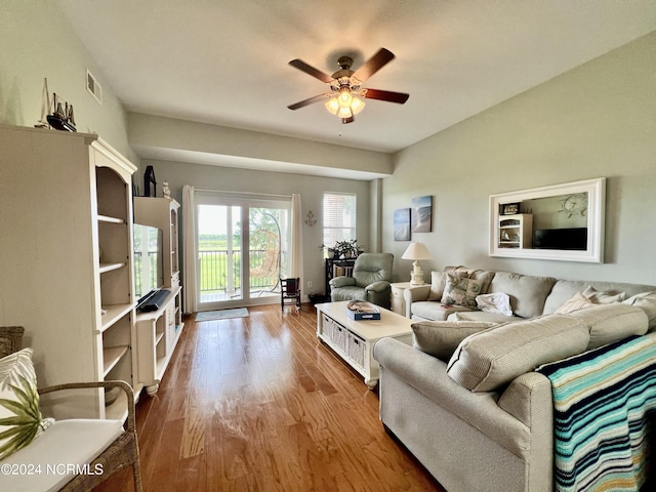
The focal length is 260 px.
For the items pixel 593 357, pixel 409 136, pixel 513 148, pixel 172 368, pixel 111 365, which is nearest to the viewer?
pixel 593 357

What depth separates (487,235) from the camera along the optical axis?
345cm

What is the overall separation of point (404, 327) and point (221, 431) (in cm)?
167

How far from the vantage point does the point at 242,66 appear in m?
2.49

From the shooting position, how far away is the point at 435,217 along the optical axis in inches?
168

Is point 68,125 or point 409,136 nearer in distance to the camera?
point 68,125

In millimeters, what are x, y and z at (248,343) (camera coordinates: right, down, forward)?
(-958, 1180, 3189)

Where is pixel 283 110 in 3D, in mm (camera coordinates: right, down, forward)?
(-569, -1733, 3375)

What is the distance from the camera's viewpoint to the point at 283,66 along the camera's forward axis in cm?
249

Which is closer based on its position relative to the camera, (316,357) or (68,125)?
(68,125)

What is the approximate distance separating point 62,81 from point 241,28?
132 centimetres

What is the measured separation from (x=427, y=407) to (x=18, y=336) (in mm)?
1956

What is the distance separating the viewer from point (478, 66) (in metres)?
2.50

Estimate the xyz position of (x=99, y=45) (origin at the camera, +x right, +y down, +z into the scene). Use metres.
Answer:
(-1.90, -1.67, 2.20)

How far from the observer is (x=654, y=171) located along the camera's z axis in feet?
7.05

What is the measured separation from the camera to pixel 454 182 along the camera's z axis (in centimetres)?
391

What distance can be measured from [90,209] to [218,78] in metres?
2.04

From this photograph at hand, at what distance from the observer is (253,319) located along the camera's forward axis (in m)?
4.19

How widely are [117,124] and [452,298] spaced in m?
4.34

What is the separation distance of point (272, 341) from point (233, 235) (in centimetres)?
227

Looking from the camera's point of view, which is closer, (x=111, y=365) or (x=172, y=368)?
(x=111, y=365)

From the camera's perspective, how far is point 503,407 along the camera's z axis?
0.99 m

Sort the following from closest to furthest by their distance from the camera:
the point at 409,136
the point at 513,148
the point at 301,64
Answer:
the point at 301,64 → the point at 513,148 → the point at 409,136
